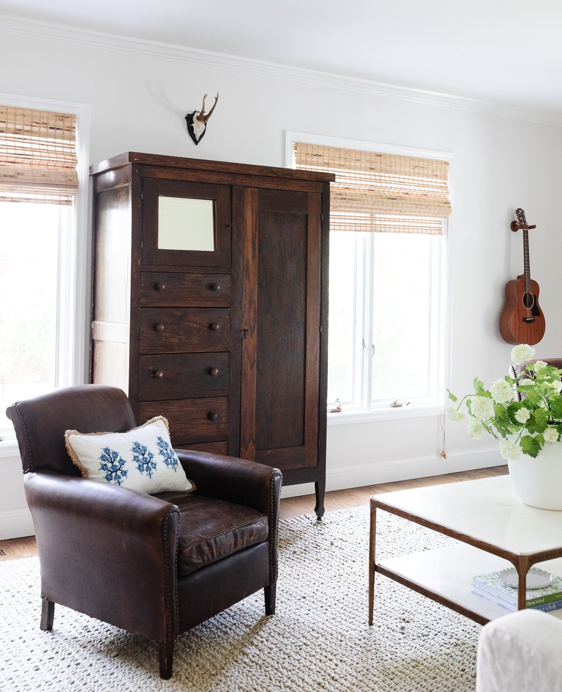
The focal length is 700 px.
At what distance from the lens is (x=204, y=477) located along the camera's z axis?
264cm

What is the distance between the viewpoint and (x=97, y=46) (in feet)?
11.4

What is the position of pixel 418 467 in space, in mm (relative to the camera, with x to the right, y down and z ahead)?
(923, 811, 4676)

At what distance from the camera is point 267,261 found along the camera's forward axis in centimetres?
347

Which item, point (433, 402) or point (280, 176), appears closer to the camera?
point (280, 176)

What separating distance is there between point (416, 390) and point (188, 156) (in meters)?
2.17

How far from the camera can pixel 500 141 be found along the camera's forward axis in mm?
4891

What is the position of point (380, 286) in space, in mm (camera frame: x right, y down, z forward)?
(647, -388, 4523)

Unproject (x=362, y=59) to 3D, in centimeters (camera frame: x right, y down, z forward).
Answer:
(45, -158, 386)

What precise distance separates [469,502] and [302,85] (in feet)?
8.91

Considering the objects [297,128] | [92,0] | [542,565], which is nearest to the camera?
[542,565]

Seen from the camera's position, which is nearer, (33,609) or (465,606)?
(465,606)

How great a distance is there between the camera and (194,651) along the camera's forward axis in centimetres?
232

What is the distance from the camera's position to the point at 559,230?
203 inches

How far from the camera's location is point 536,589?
7.14ft

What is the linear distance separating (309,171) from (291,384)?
1.08 meters

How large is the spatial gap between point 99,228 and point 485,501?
2.23 m

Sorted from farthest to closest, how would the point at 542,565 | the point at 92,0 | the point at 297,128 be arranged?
the point at 297,128 > the point at 92,0 > the point at 542,565

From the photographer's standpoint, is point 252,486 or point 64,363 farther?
point 64,363

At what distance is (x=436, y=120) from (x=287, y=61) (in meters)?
1.23

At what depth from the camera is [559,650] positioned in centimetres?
103

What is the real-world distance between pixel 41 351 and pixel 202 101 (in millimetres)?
1580

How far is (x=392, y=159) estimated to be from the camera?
4.44m
